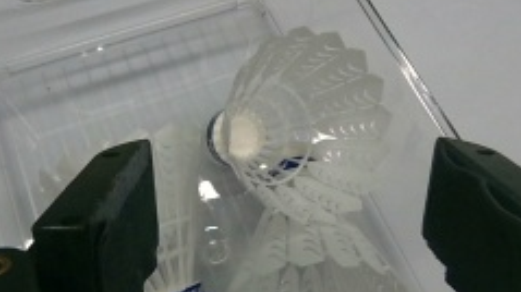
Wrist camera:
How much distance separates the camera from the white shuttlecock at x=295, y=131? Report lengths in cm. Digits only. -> 18.2
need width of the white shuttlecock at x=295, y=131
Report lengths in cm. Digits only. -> 6.1
